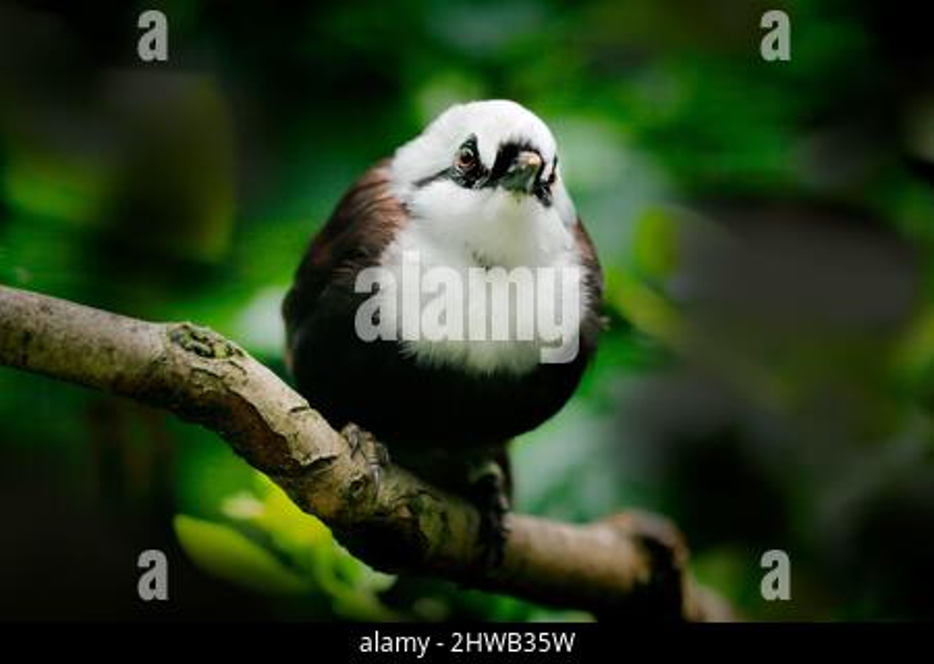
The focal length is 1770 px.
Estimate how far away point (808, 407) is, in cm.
71.6
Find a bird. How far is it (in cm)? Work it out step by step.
Pixel: (453, 229)
Opposite edges: (416, 474), (482, 100)
Size in the image = sqrt((482 - 416)**2 + (474 - 100)**2) = 380 px
Actual size ~ 12.0 cm
Depth = focal length * actual size / size in the image = 1770 * 12.0 / 380 = 55.9 cm
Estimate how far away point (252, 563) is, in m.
0.592
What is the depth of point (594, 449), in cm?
68.3
